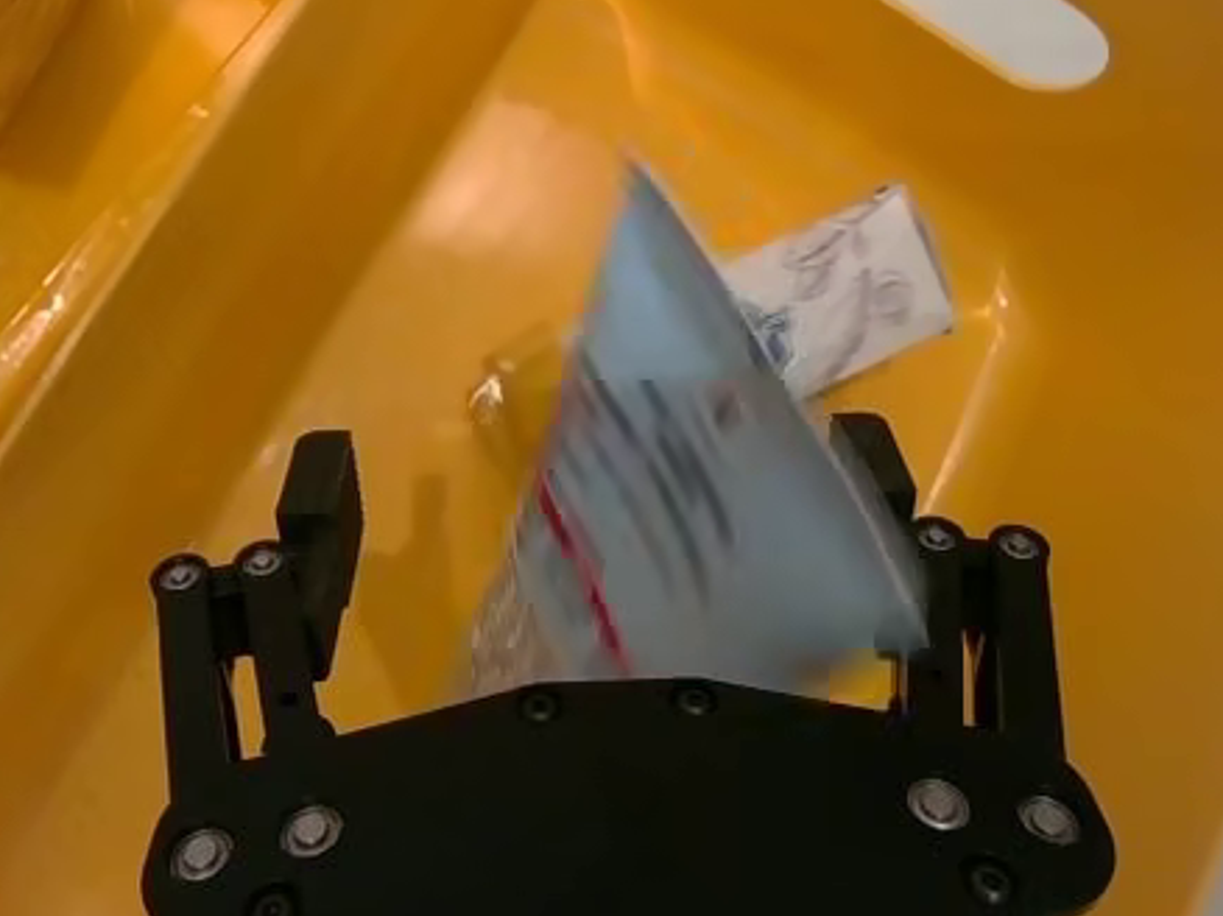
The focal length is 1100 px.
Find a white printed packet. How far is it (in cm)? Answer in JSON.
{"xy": [858, 283], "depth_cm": 22.8}
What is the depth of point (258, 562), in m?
0.15
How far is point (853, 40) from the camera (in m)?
0.25
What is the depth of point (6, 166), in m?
0.26
